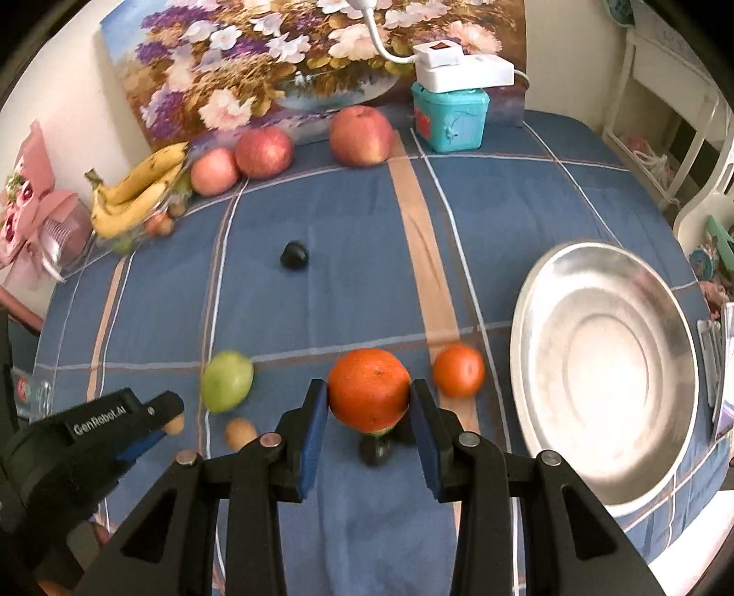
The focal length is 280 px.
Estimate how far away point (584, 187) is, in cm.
25.8
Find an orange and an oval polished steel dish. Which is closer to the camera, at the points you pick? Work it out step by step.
Orange: at (368, 383), depth ≈ 11.6 cm
Oval polished steel dish: at (605, 373), depth ≈ 17.5 cm
Comparison: 11.6 < 17.5
Closer: orange
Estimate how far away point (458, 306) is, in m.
0.219
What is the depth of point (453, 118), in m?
0.256
